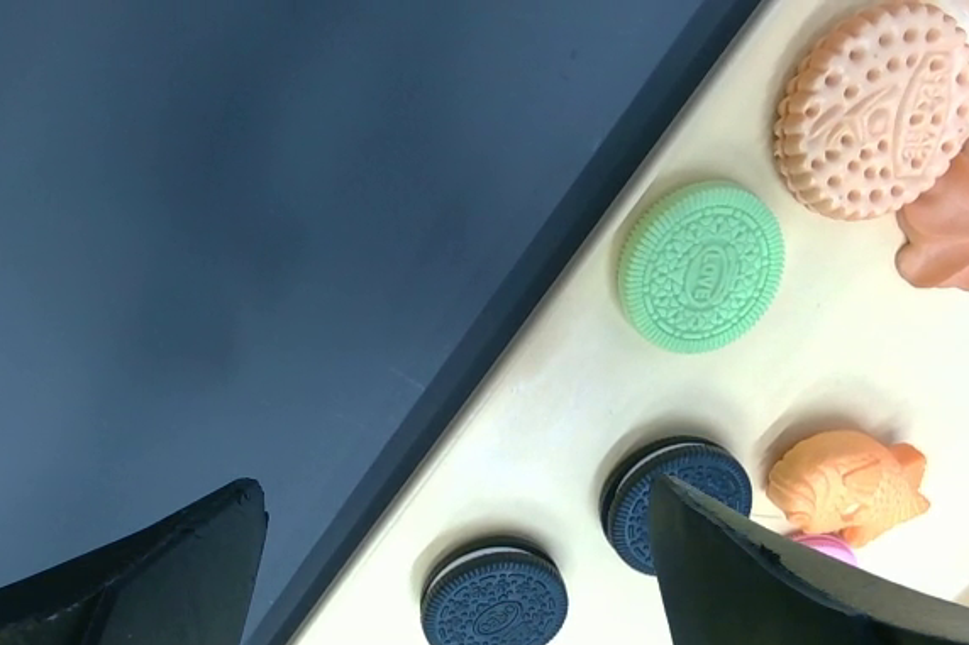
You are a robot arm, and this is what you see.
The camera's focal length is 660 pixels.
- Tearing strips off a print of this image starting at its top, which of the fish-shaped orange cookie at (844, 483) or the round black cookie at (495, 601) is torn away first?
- the fish-shaped orange cookie
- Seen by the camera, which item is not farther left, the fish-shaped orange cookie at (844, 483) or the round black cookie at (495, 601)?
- the fish-shaped orange cookie
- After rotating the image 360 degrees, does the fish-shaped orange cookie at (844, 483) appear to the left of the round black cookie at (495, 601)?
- no
